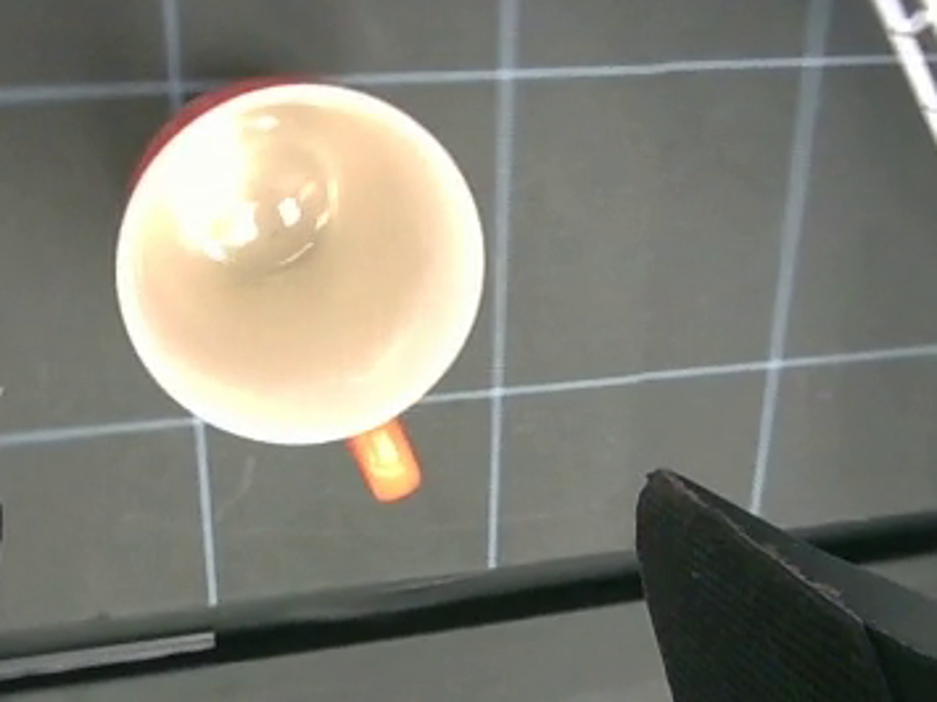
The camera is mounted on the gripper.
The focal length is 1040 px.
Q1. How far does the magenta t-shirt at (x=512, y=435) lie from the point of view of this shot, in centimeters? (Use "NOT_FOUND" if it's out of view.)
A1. NOT_FOUND

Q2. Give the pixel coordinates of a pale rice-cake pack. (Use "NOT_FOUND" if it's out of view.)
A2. NOT_FOUND

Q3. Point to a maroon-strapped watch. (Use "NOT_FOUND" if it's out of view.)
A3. NOT_FOUND

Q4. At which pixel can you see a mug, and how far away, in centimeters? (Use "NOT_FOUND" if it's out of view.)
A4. (x=302, y=265), 33.2 cm

